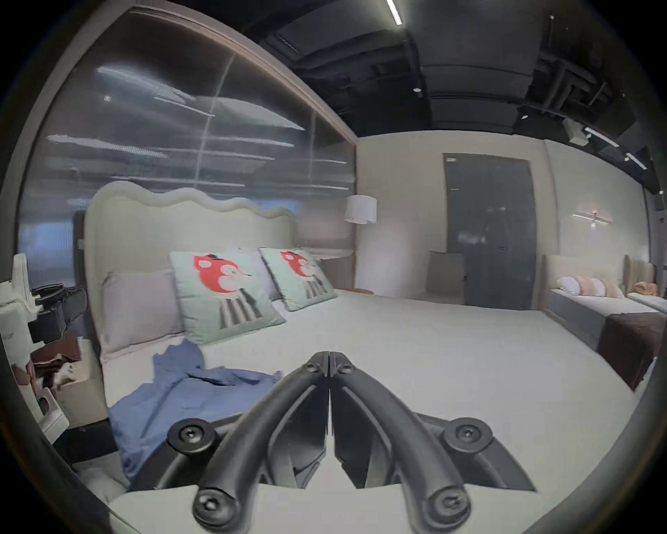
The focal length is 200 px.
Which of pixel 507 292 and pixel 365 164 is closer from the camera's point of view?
pixel 507 292

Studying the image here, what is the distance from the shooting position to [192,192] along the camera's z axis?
2.934 feet

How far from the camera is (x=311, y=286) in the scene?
1.119m

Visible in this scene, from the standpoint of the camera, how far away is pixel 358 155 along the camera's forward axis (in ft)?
9.648

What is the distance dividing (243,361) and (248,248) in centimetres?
92.6

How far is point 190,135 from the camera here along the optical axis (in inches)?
31.91

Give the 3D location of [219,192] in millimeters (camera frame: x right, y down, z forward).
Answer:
(-731, -484, 1071)

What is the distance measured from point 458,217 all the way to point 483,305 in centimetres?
128.8

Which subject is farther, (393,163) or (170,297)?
(393,163)

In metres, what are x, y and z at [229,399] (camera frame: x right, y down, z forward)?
(-0.210, 0.267, 0.306)

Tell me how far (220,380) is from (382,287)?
2707 mm

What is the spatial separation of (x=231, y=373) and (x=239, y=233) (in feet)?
3.327

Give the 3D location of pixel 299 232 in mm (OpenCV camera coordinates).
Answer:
(-328, -338, 1851)

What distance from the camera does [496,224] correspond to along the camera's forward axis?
207.6cm

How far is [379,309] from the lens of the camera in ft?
3.456

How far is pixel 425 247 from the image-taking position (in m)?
2.580

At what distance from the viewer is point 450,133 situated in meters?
2.203

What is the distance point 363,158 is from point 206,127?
8.414 ft

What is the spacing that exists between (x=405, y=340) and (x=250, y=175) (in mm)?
1443

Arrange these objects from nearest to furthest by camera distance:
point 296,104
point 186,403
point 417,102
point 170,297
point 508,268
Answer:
1. point 186,403
2. point 170,297
3. point 296,104
4. point 508,268
5. point 417,102

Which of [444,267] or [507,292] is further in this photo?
[507,292]

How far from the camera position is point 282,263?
109.0 centimetres

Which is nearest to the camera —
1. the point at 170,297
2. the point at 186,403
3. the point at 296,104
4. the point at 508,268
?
the point at 186,403
